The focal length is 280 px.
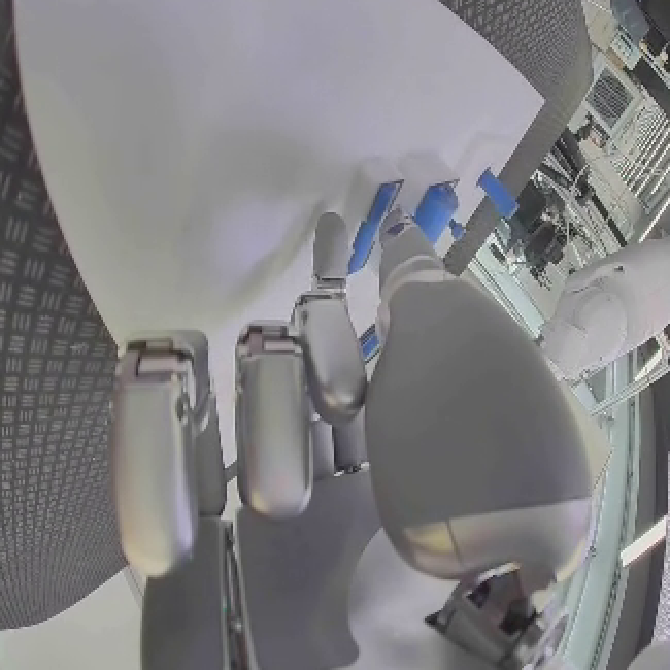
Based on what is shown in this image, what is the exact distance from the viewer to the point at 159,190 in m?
0.066

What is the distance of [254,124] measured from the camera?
0.235ft

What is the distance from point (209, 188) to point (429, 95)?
0.344 ft

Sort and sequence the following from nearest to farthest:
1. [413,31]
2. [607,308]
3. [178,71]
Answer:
[178,71] → [413,31] → [607,308]

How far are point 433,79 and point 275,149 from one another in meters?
0.081

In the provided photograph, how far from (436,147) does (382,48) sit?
8.2 centimetres

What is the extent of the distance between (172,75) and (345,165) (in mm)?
76

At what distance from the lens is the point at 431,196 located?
135mm

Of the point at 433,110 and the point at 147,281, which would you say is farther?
the point at 433,110

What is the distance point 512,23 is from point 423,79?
82 mm

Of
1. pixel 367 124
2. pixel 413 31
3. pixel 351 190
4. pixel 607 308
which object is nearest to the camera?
pixel 413 31

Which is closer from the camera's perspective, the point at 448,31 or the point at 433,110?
the point at 448,31

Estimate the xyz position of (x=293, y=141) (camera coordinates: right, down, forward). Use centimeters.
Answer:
(-1.5, -5.2, 8.5)

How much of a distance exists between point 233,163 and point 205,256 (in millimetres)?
30

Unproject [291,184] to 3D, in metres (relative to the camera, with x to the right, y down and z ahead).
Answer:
(-0.017, -0.045, 0.099)

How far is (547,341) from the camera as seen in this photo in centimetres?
29.2

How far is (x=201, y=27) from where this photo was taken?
0.044m

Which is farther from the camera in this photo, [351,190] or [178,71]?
[351,190]

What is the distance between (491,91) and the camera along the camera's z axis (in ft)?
0.443

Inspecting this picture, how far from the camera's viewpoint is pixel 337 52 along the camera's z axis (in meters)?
0.068

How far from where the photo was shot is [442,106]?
118 mm

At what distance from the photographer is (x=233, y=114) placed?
0.065m

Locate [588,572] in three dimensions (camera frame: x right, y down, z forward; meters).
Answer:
(2.078, 1.745, 1.419)
